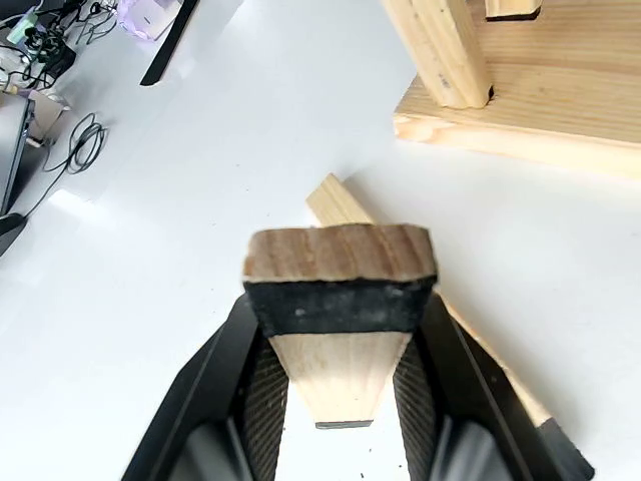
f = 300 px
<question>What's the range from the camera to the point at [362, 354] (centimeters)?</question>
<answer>6.8</answer>
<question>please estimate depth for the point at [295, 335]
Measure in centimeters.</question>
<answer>6.1</answer>
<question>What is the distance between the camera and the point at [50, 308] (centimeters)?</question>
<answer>37.1</answer>
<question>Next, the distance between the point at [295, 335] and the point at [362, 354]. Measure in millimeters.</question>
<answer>16</answer>
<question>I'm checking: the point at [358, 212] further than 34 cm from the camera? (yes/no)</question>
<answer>no</answer>
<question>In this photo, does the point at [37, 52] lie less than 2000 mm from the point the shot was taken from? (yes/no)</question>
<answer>yes</answer>
